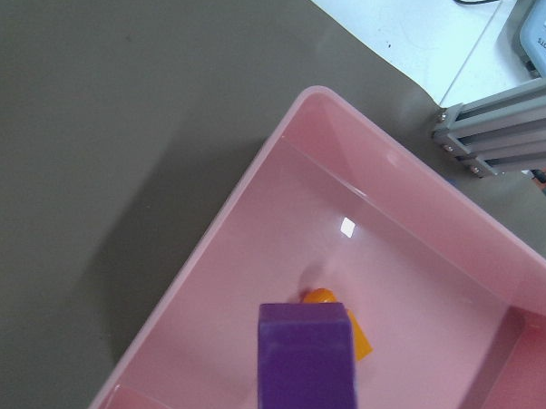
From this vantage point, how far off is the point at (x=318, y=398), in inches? It's roughly 5.2 inches from the lens.
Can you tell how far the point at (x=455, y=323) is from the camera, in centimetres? 37.9 centimetres.
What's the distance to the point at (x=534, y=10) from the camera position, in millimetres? 500 millimetres, roughly.
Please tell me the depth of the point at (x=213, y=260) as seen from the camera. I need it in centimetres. The depth is 32.6 centimetres.
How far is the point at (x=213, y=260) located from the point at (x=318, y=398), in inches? Roughly 8.1 inches.
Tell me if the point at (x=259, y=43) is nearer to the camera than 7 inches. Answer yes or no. no
